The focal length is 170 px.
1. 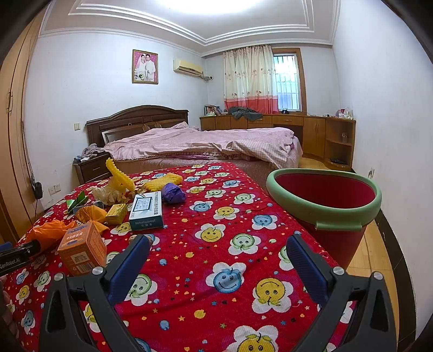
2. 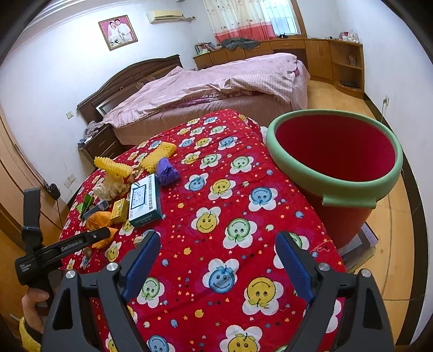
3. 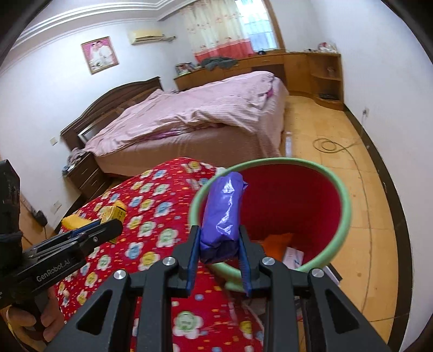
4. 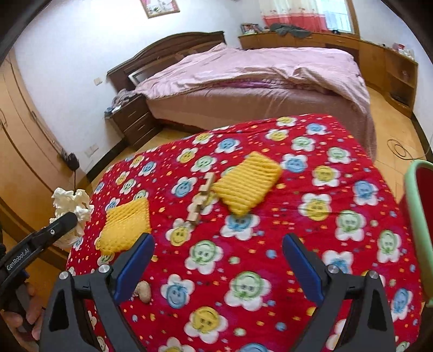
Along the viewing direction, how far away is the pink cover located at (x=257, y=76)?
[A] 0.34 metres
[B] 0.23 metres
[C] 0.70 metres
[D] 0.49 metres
[C] 0.70 metres
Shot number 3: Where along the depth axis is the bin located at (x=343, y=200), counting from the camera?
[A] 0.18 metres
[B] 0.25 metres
[A] 0.18 metres
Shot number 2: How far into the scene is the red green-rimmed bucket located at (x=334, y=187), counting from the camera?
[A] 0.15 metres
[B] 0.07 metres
[A] 0.15 metres
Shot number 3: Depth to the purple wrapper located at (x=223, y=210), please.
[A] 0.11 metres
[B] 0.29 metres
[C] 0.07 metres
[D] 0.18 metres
[A] 0.11 metres
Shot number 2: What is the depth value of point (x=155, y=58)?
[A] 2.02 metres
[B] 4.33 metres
[A] 2.02 metres
